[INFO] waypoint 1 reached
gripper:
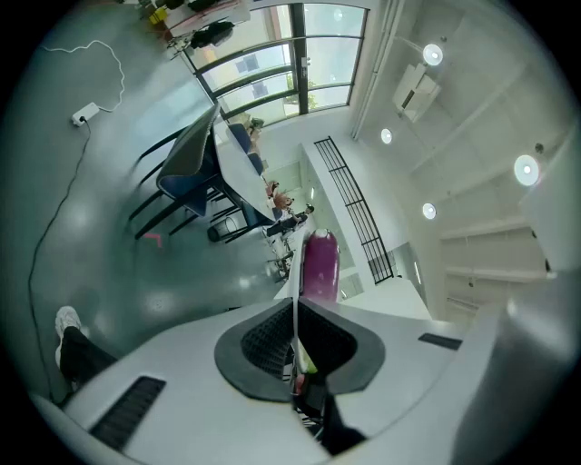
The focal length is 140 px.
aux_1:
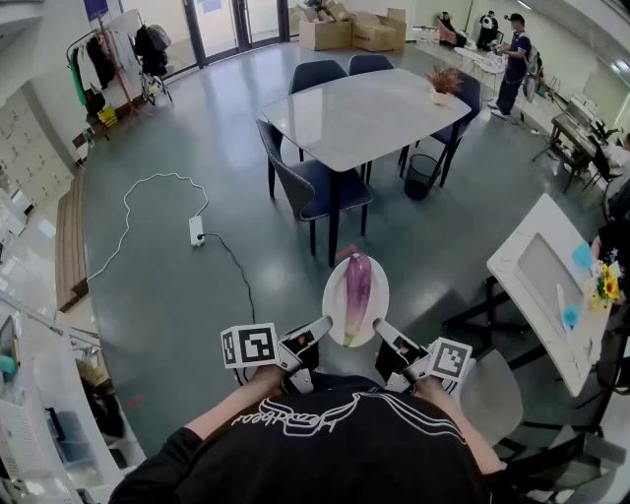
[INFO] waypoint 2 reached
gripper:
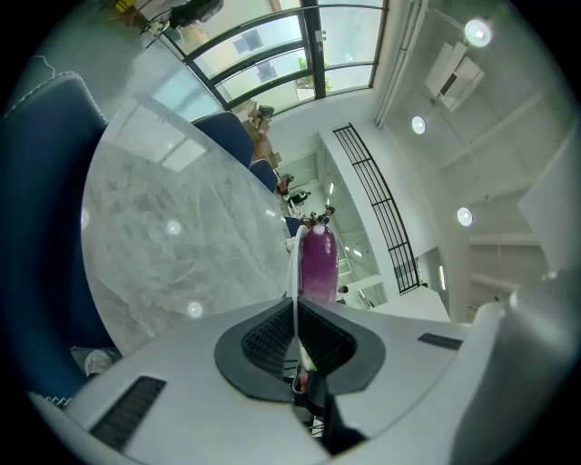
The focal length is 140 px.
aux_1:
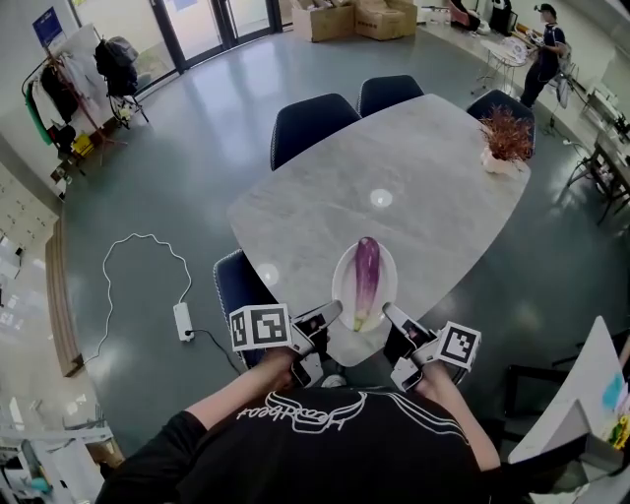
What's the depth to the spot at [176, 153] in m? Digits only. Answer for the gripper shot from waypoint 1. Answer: 0.44
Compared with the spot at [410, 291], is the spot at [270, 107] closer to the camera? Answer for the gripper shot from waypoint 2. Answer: Yes.
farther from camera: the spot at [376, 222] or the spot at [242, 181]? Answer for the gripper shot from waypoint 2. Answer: spot at [376, 222]
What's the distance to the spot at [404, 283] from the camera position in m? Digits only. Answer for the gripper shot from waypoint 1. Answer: 3.52
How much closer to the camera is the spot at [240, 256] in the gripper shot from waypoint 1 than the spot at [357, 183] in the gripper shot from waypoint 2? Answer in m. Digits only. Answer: 1.97
